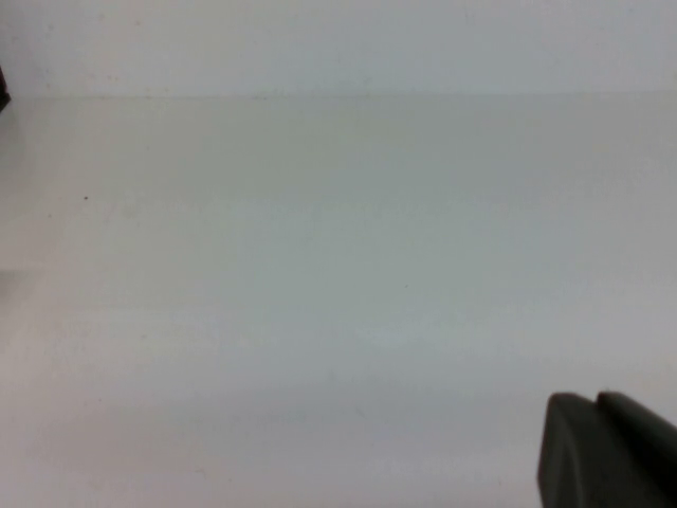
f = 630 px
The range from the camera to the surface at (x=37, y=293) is 36.6 cm.
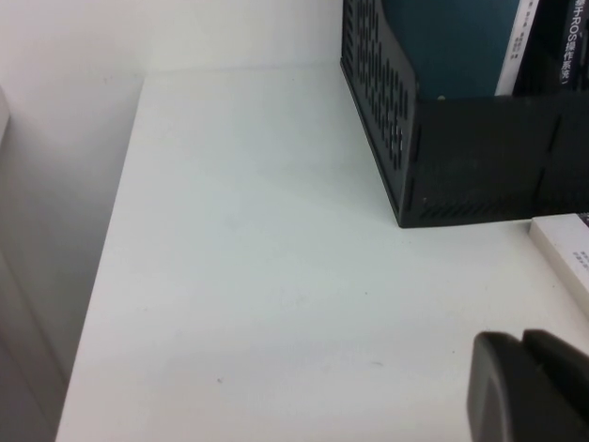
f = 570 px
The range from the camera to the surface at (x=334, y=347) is 29.9 cm.
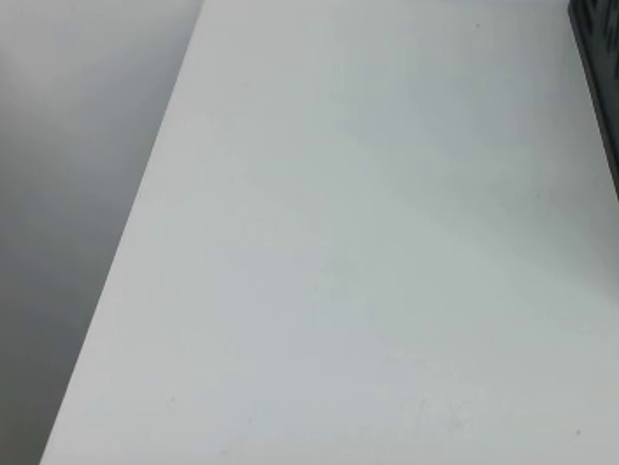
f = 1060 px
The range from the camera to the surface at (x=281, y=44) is 50.1 cm.
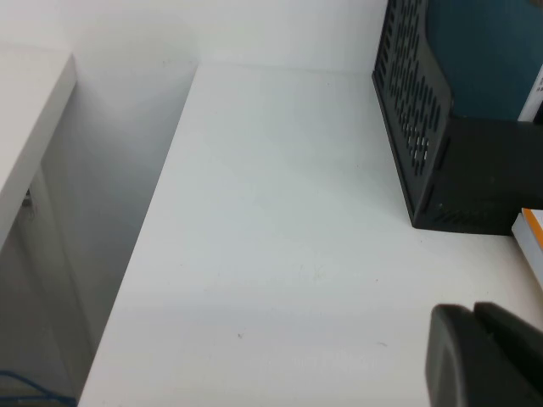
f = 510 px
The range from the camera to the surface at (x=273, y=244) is 34.5 cm.
